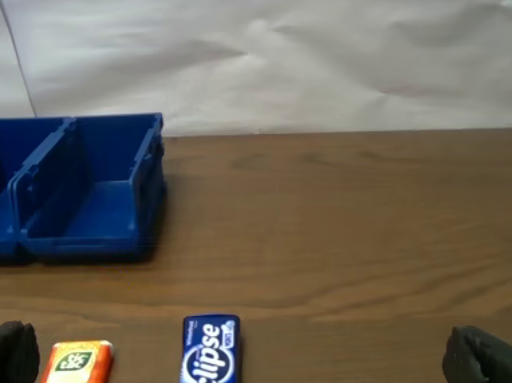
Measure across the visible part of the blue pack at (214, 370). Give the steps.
Real span: about 3.4 cm
Edge pixels: (181, 370), (239, 370)
Apparent span = 239 - 181 = 58 px
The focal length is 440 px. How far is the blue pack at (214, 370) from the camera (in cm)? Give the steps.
Depth = focal length * real span / apparent span = 440 * 3.4 / 58 = 25.8 cm
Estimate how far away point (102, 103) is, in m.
0.58
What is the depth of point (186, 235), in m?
0.41
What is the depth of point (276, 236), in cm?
41.0
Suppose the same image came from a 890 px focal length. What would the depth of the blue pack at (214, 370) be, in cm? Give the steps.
Depth = focal length * real span / apparent span = 890 * 3.4 / 58 = 52.2 cm
